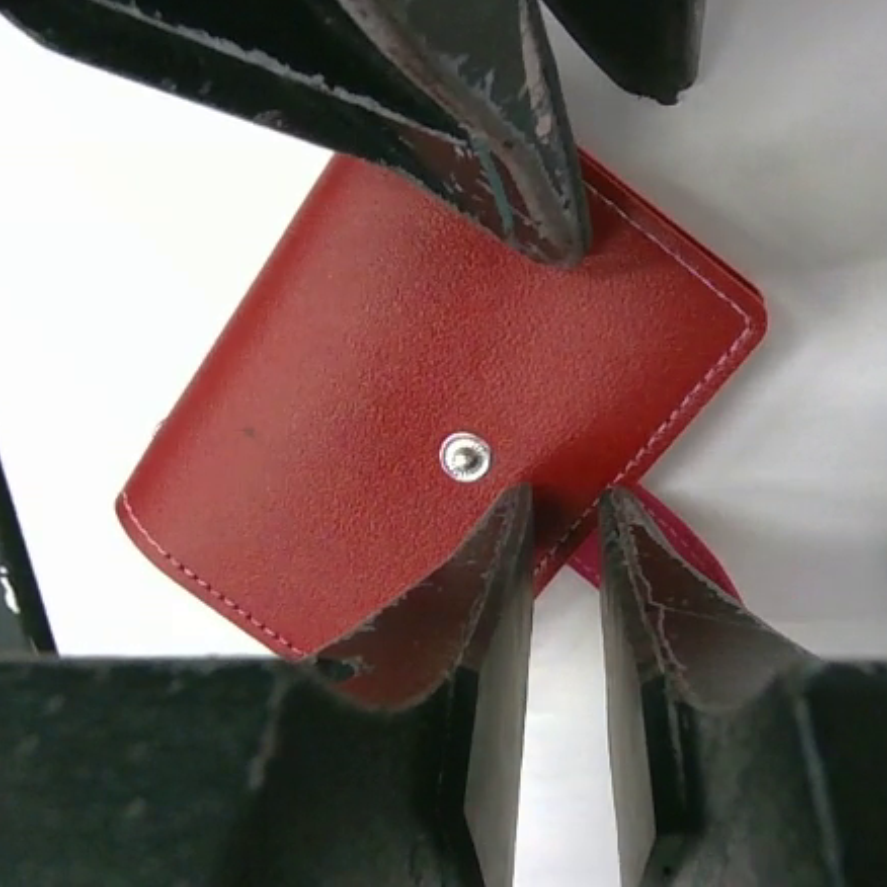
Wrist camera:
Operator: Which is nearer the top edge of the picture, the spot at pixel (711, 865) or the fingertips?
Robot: The fingertips.
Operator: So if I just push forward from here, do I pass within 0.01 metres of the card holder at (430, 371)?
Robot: No.
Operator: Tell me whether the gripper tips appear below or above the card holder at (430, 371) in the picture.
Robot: Below.
